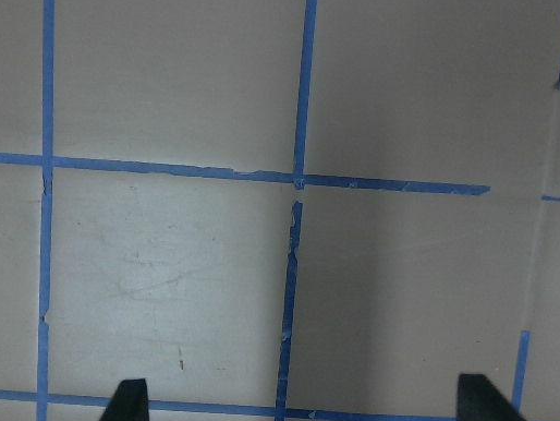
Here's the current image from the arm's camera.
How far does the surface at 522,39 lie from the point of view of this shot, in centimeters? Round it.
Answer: 48
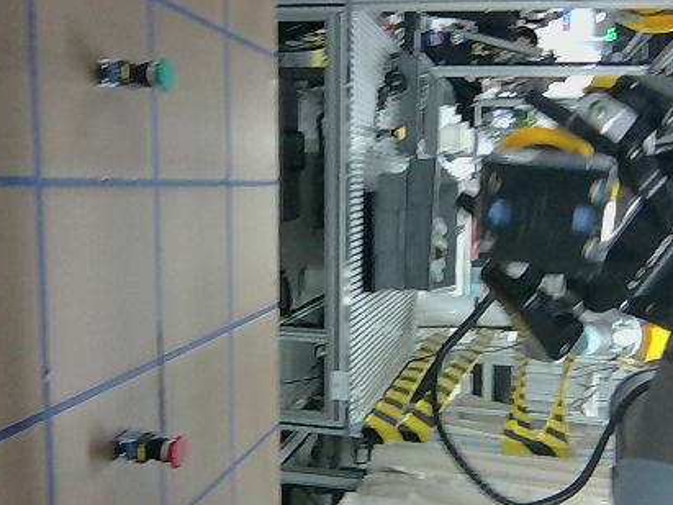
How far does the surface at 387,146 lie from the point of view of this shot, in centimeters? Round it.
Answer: 250
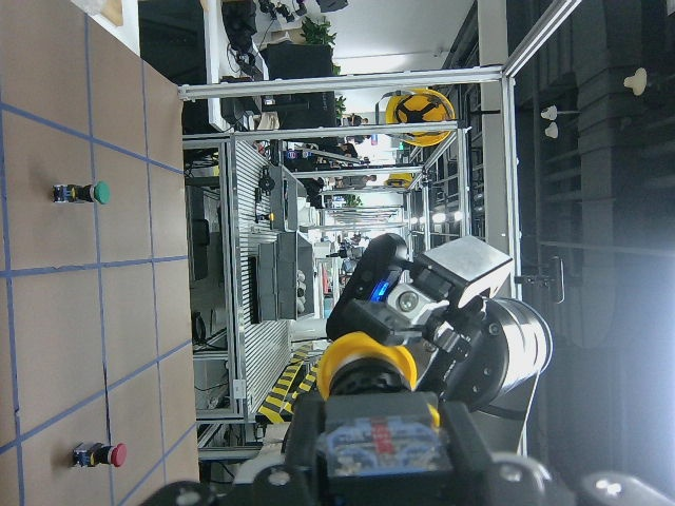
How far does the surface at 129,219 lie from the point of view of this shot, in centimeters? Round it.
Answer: 106
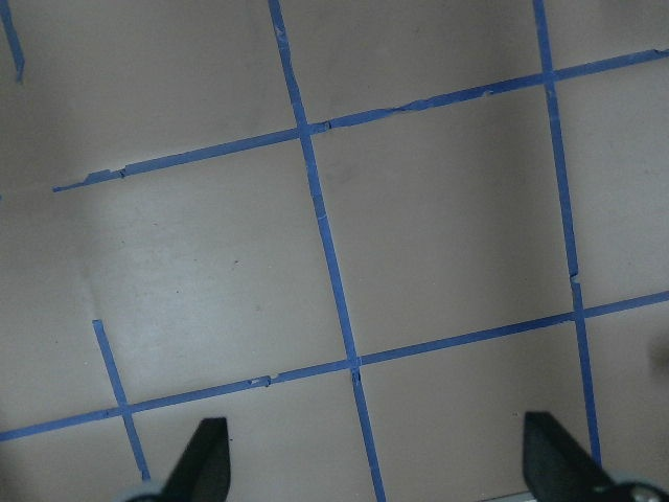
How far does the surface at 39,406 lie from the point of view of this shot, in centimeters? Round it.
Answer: 51
